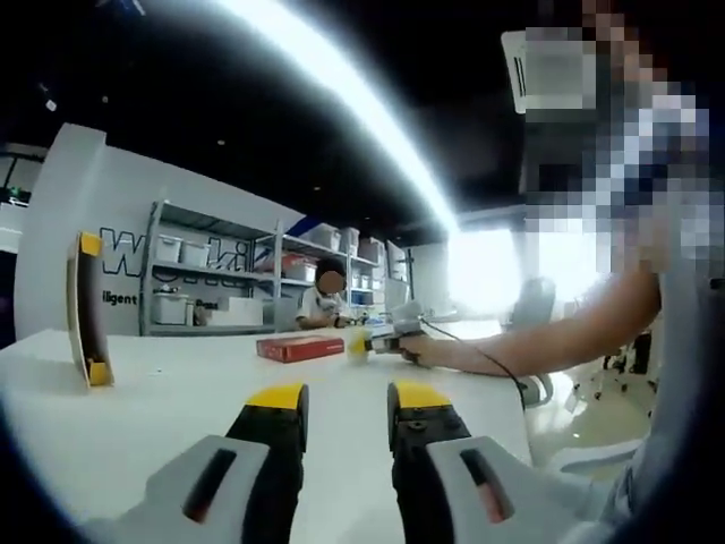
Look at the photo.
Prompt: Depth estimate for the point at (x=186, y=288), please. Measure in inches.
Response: 97 in

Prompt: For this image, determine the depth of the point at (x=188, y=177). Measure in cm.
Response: 234 cm

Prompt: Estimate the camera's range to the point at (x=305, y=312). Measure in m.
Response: 2.05 m

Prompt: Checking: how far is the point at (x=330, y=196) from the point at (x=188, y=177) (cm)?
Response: 229 cm

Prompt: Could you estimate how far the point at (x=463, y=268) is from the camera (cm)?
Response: 447 cm

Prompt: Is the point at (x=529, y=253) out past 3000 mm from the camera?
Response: Yes

